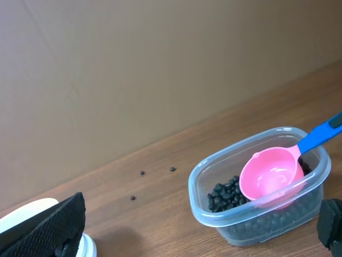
Tell me which way, left or right, the TCP should go for the tub at (269, 210). right
Relative to the claw's center line in the wrist camera, how far up or down is the tub at (269, 210) in mm? Just the number. Positive means up. -111
With 80 mm more along my pointing direction, would I still be short of the tub at (269, 210)? (yes/no) Yes.
